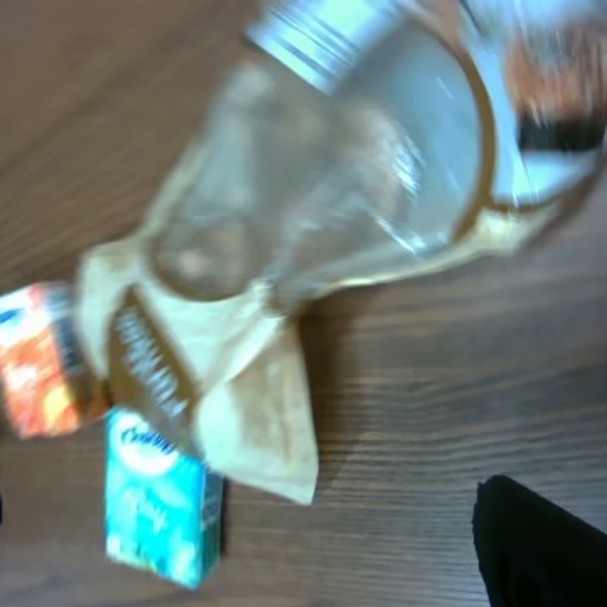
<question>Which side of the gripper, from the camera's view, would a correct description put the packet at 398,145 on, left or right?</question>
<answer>right</answer>
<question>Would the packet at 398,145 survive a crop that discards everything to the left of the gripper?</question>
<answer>yes</answer>
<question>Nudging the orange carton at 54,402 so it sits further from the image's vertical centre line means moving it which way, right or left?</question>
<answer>left</answer>
